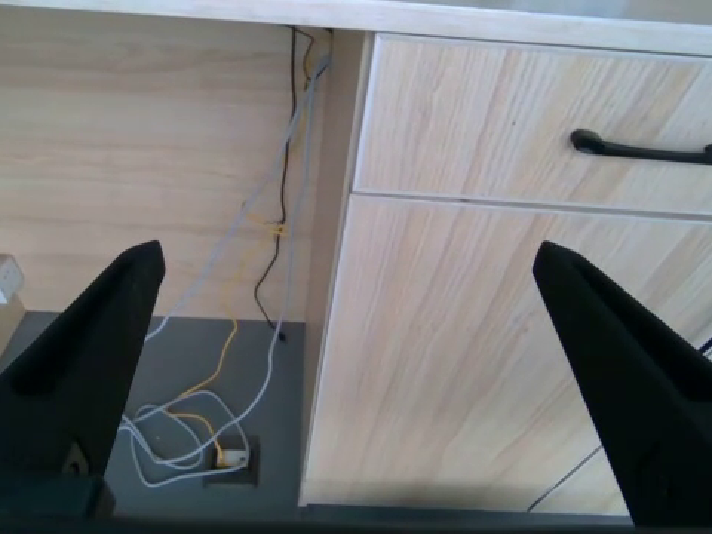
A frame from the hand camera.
Q: Check whether the distance from the camera to the spot at pixel (x=454, y=424) exceeds 60 centimetres.
Options: No | Yes
A: Yes
Q: What depth does the camera see the cupboard doors seen at (x=481, y=341) at?
Options: 116.5 centimetres | 233.3 centimetres | 58.2 centimetres | 29.0 centimetres
A: 58.2 centimetres
Q: distance from the spot at pixel (x=239, y=48) to the cupboard doors seen at (x=481, y=341)?
Options: 14.6 centimetres | 7.1 centimetres | 62.4 centimetres | 30.2 centimetres
A: 62.4 centimetres
Q: distance camera the spot at pixel (x=14, y=146)
Options: 96.2 centimetres | 155.1 centimetres | 59.6 centimetres
A: 96.2 centimetres
Q: With the spot at pixel (x=545, y=420) as zero, what's the depth of the spot at pixel (x=132, y=61)?
Options: 6.8 centimetres | 13.8 centimetres | 3.4 centimetres
A: 13.8 centimetres
Q: Out of the spot at pixel (x=310, y=172) and the spot at pixel (x=239, y=48), which is closer in?
Options: the spot at pixel (x=310, y=172) | the spot at pixel (x=239, y=48)
A: the spot at pixel (x=239, y=48)
